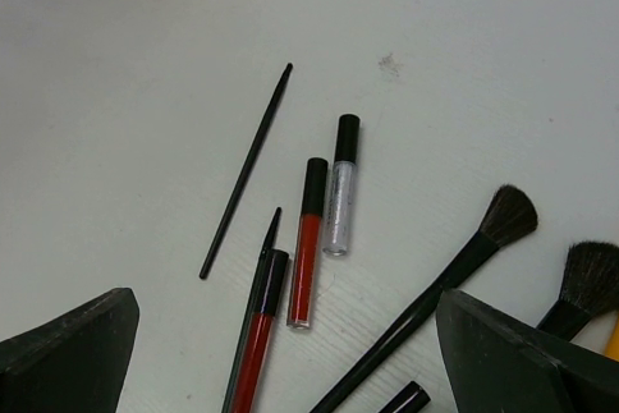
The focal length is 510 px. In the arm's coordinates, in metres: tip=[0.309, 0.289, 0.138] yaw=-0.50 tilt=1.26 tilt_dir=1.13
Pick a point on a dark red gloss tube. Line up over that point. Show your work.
Dark red gloss tube: at (317, 166)
Where the gripper would land: (332, 365)
Offset right in the picture ≈ -0.003 m
Offset up in the picture ≈ 0.116 m
Picture right, in the arm's axes = (cos(yaw), sin(yaw)) = (cos(-0.50), sin(-0.50)) = (0.878, -0.479)
Picture up, in the arm's axes = (-sin(yaw), cos(yaw)) = (0.479, 0.878)
Move = offset right × picture right + offset up × picture up = -0.003 × (0.878, -0.479) + 0.116 × (0.479, 0.878) = (0.053, 0.103) m
Target = tip + move = (0.309, 0.289) + (0.053, 0.103) = (0.362, 0.392) m
Length of the move = √(0.053² + 0.103²) = 0.116 m
Already lined up (within 0.02 m)? 0.116 ≥ 0.02, so no
